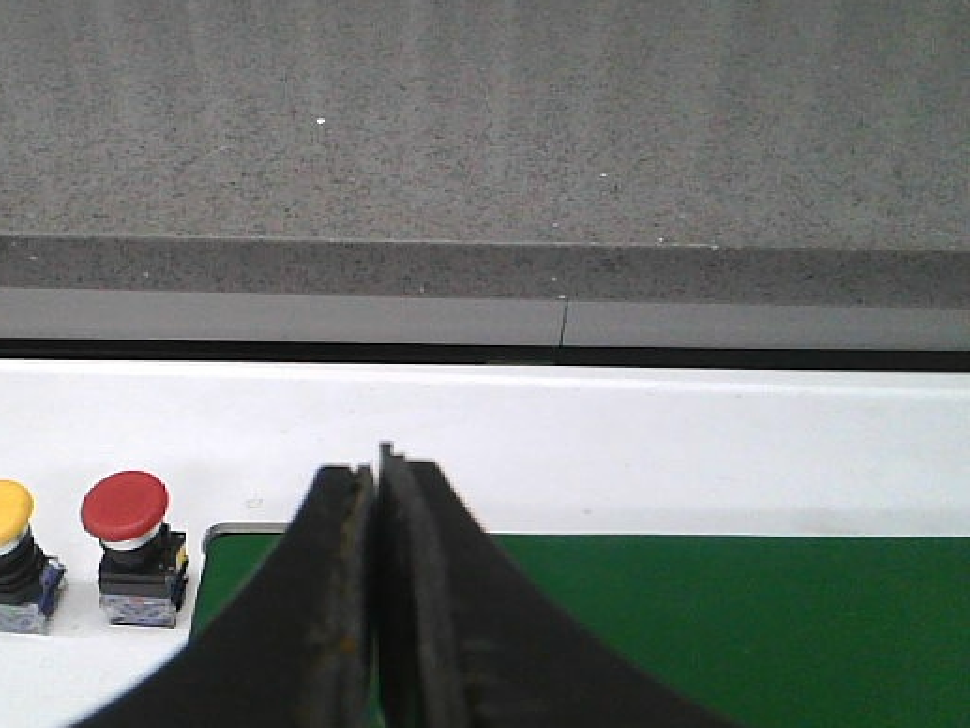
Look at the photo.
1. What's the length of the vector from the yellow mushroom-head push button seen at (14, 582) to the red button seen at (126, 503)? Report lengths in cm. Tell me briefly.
Straight line: 6.9 centimetres.
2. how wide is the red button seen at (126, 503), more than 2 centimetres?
yes
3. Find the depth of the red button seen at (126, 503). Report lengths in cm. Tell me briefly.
Estimated at 41.6 centimetres.
